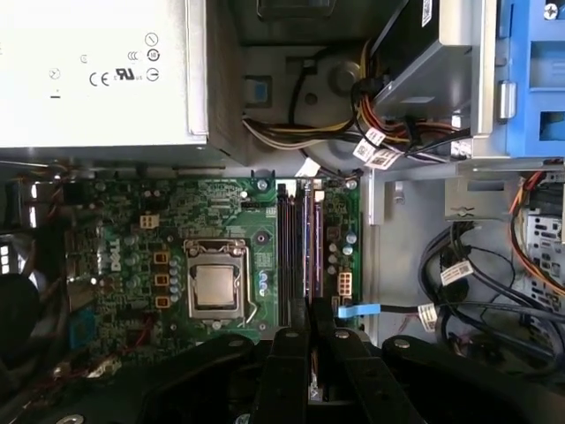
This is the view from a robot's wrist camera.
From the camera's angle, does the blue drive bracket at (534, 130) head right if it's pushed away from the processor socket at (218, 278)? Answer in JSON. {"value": "yes"}
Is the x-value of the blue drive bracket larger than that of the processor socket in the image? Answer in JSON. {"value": "yes"}
